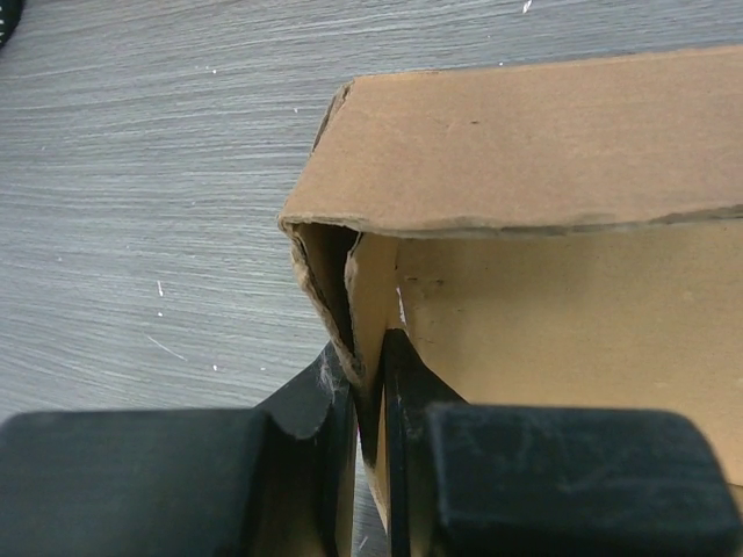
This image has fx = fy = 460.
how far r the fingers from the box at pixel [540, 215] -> It measures 0.078 m.
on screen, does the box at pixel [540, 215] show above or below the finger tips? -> In the photo, the box at pixel [540, 215] is above the finger tips.
